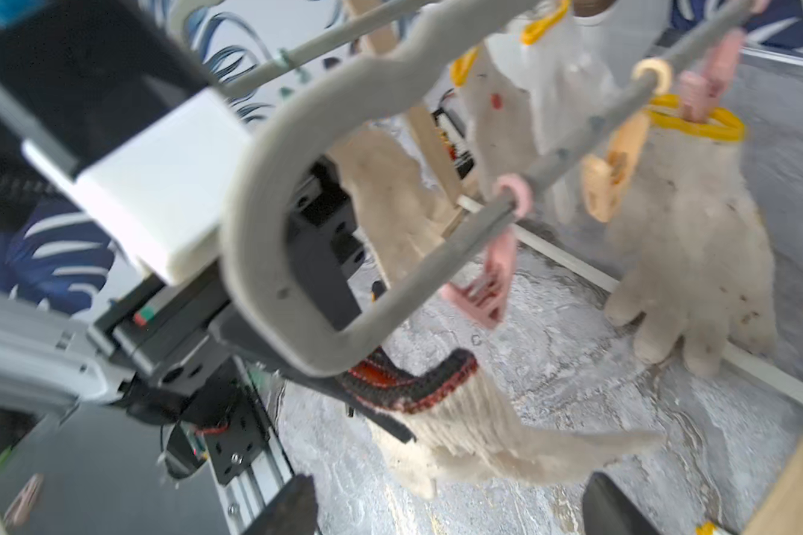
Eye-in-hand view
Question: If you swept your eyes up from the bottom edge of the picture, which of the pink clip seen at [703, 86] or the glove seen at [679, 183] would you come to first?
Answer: the glove

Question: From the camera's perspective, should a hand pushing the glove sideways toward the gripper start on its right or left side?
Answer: right

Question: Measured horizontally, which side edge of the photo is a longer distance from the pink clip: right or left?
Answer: left

